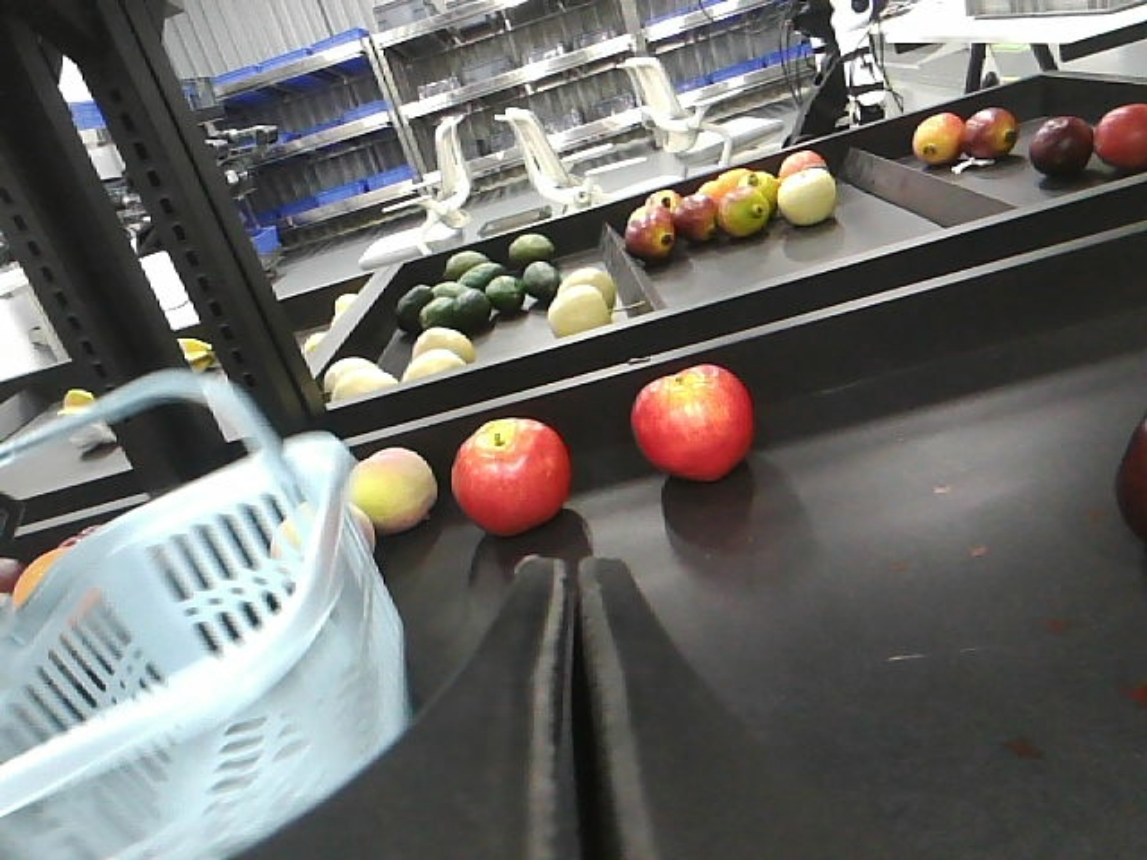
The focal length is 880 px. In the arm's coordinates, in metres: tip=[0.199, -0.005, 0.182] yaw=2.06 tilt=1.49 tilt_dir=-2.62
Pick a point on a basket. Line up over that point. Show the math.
Basket: at (205, 703)
Going straight down, the gripper lands: below the picture
Gap right in the picture: about -0.181 m
Gap up in the picture: about 0.168 m
Picture right, in the arm's axes = (cos(yaw), sin(yaw)) = (cos(2.06), sin(2.06)) = (-0.470, 0.883)
Picture up, in the arm's axes = (-sin(yaw), cos(yaw)) = (-0.883, -0.470)
Move = gap right * picture right + gap up * picture up = -0.181 * (-0.470, 0.883) + 0.168 * (-0.883, -0.470) = (-0.063, -0.239) m
New position = tip + move = (0.199, -0.005) + (-0.063, -0.239) = (0.136, -0.244) m
Distance to move = sqrt((-0.063)^2 + (-0.239)^2) = 0.247 m
Lined up already (within 0.02 m)? 0.247 >= 0.02, so no
